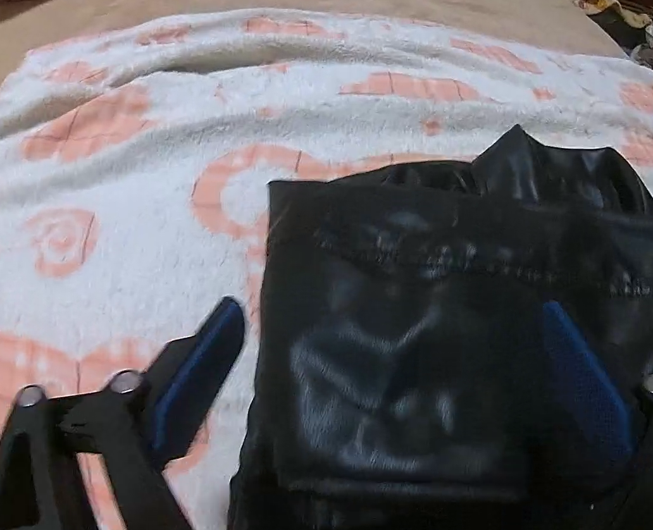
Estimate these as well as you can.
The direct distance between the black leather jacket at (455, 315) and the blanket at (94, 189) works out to 26.6 cm.
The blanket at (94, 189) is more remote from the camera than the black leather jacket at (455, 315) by 7.4 cm.
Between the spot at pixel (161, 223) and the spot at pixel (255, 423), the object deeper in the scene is the spot at pixel (161, 223).
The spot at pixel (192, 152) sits 28.7 cm from the camera.
